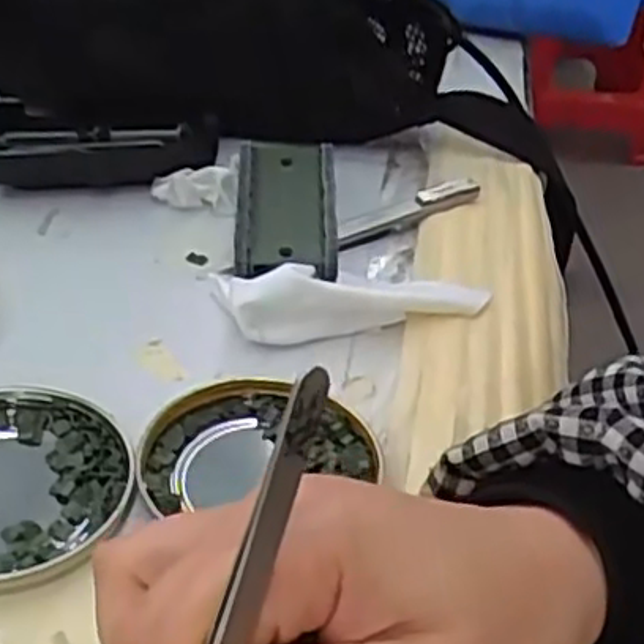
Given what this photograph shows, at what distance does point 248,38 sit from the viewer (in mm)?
488

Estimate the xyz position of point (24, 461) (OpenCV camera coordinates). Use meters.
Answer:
(-0.099, 0.047, 0.317)

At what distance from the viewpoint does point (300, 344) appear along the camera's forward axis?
1.231 feet

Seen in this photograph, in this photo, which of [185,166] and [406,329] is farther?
[185,166]

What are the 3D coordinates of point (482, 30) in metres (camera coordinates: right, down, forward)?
(0.103, -0.186, 0.622)

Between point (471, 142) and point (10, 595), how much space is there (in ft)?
1.114

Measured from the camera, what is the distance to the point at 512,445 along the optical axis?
10.42 inches

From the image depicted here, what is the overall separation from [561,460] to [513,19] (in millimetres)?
434

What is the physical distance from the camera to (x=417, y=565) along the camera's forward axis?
209 mm

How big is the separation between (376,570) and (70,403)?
0.161 meters

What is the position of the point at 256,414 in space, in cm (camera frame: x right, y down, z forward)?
(-2.3, 3.3, 33.9)

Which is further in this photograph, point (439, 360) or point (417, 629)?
point (439, 360)

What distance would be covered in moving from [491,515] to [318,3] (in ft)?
1.059

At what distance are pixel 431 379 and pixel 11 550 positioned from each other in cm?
15.9

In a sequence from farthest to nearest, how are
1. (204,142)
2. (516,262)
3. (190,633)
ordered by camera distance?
(204,142)
(516,262)
(190,633)

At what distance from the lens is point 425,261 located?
415mm

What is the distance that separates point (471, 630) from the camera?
8.02 inches

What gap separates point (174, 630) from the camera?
192 mm

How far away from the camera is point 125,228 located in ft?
1.402

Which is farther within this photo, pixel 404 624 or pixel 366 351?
pixel 366 351

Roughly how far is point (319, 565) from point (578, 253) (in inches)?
15.39

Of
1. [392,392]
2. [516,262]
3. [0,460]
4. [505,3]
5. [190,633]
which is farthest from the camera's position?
[505,3]

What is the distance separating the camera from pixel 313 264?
39.6 cm
